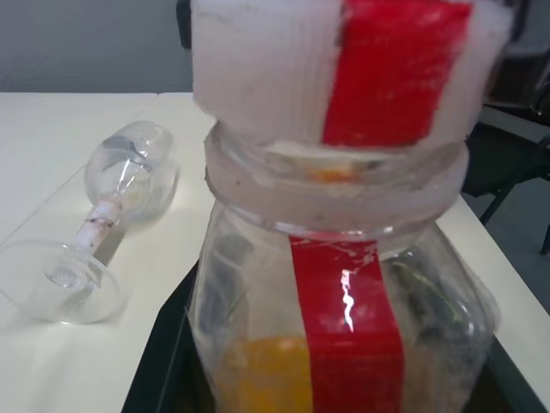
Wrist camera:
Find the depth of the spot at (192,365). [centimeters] 6.1 centimeters
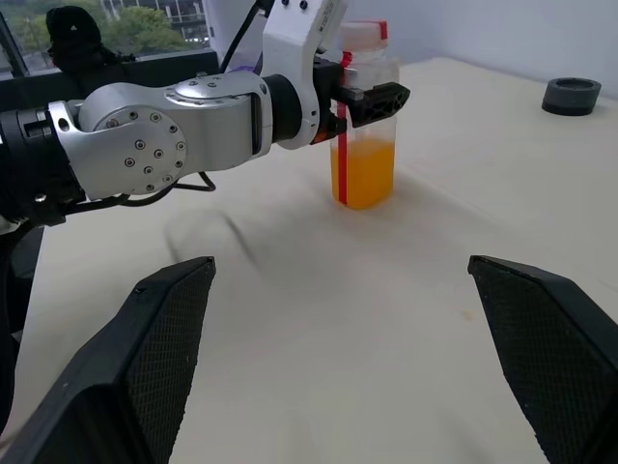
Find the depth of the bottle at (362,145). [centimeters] 33.9 centimeters
